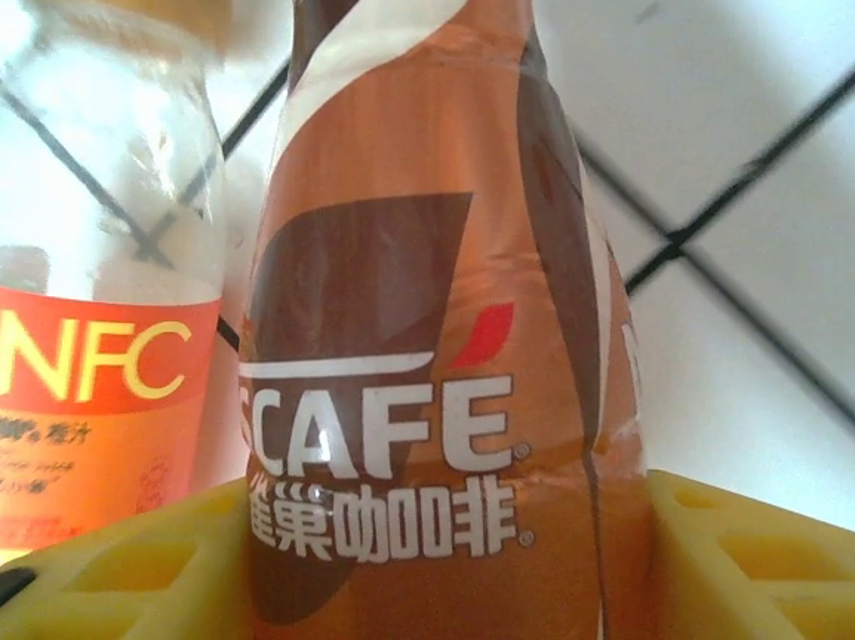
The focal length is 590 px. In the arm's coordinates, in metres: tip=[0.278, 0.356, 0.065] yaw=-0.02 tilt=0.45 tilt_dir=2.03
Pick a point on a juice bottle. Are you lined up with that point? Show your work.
Juice bottle: pixel (116, 182)
Spot straight below the gripper: (454, 506)
Gap right in the picture ≈ -0.078 m
Gap up in the picture ≈ 0.057 m
Picture right, in the arm's axes = (cos(yaw), sin(yaw)) = (cos(-0.02), sin(-0.02)) = (1.000, -0.020)
Picture up, in the arm's axes = (-sin(yaw), cos(yaw)) = (0.020, 1.000)
Move = gap right · picture right + gap up · picture up = -0.078 · (1.000, -0.020) + 0.057 · (0.020, 1.000) = (-0.077, 0.059) m
Target = tip + move = (0.278, 0.356) + (-0.077, 0.059) = (0.201, 0.415) m
Distance to move = √((-0.077)² + 0.059²) = 0.097 m
Lined up (within 0.02 m)? 0.097 ≥ 0.02, so no
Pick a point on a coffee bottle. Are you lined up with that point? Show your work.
Coffee bottle: pixel (427, 298)
Spot straight below the gripper: (454, 506)
Gap right in the picture ≈ 0.004 m
Gap up in the picture ≈ 0.036 m
Picture right, in the arm's axes = (cos(yaw), sin(yaw)) = (cos(-0.02), sin(-0.02)) = (1.000, -0.020)
Picture up, in the arm's axes = (-sin(yaw), cos(yaw)) = (0.020, 1.000)
Move = gap right · picture right + gap up · picture up = 0.004 · (1.000, -0.020) + 0.036 · (0.020, 1.000) = (0.005, 0.036) m
Target = tip + move = (0.278, 0.356) + (0.005, 0.036) = (0.283, 0.392) m
Distance to move = √(0.005² + 0.036²) = 0.036 m
Lined up (within 0.02 m)? 0.036 ≥ 0.02, so no
